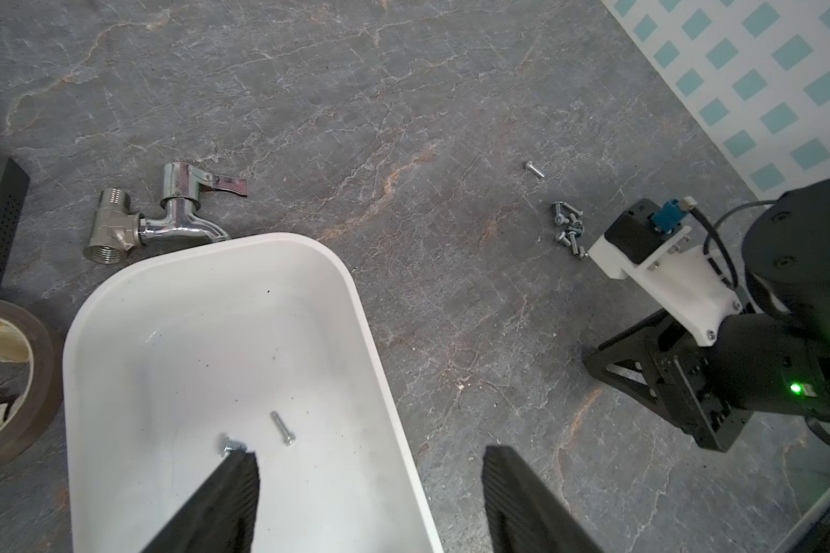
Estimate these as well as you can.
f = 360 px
Query: Sideways, where's the chrome tap compared to the fingertips (millimetres)? Roughly is fine. Count right as positive.
Result: -177
Query: Would the chrome tap remain out ahead of the end effector after it moves 70 millimetres forward? Write 1 for yes and 0 for no.
Result: 1
